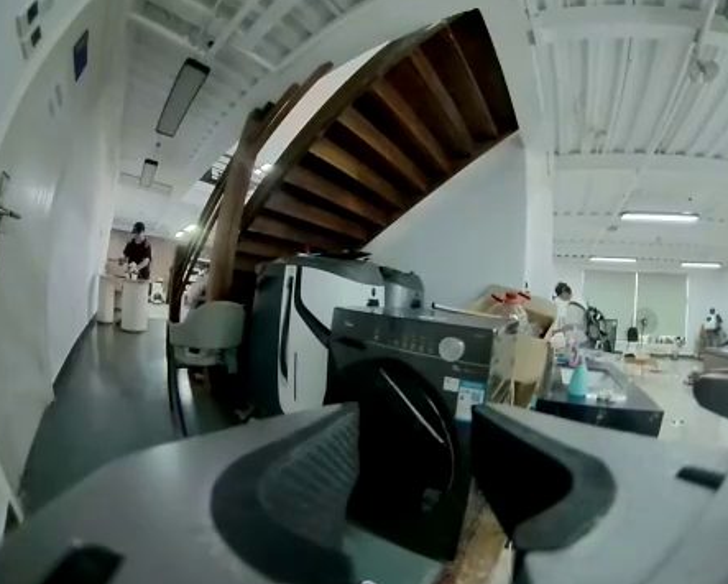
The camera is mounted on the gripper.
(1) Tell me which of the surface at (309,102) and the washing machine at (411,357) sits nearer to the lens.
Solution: washing machine at (411,357)
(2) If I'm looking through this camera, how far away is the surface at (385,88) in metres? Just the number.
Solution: 1.25
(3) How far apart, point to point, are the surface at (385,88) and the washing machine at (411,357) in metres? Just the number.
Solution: 1.53
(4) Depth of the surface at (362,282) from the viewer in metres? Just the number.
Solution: 1.26
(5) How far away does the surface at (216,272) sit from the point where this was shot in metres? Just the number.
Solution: 1.83
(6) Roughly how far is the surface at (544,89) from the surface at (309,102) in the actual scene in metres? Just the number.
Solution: 1.79
